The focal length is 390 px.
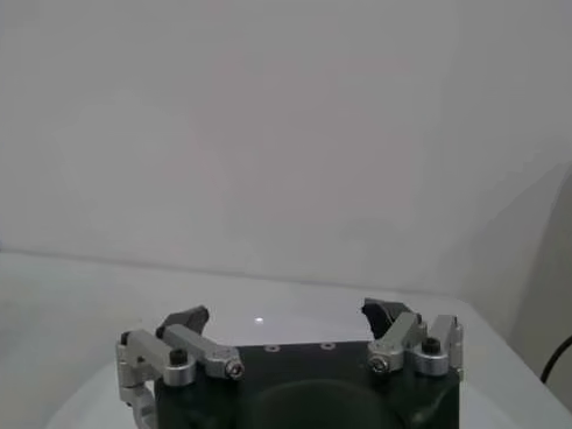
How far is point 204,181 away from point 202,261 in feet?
0.399

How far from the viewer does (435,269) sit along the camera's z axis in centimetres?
55.6

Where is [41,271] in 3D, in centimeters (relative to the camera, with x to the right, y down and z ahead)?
(-34.6, 8.0, 52.6)

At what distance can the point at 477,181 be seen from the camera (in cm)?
51.9

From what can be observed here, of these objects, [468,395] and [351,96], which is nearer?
[468,395]

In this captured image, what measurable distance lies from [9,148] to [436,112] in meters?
0.585

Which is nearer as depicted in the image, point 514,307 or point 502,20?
point 502,20

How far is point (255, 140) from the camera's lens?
1.686 feet

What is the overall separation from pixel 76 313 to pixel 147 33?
0.352 metres

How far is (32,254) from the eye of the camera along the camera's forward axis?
575 mm

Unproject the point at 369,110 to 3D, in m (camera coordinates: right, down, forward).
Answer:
(0.106, -0.132, 0.498)

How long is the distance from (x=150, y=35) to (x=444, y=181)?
42.4 cm

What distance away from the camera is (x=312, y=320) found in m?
0.463

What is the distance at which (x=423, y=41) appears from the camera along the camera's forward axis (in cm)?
47.4

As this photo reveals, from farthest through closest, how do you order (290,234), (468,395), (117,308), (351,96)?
(290,234) → (351,96) → (117,308) → (468,395)

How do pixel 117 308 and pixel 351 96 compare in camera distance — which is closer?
pixel 117 308

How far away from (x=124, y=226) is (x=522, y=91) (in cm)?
55.9

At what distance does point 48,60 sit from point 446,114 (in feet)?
1.714

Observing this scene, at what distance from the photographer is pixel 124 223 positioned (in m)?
0.555

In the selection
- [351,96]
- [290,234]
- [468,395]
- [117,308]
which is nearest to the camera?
[468,395]

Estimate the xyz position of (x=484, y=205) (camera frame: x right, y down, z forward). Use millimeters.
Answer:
(265, -12, 529)

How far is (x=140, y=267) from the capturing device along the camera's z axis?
0.568m

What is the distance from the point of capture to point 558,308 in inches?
22.18
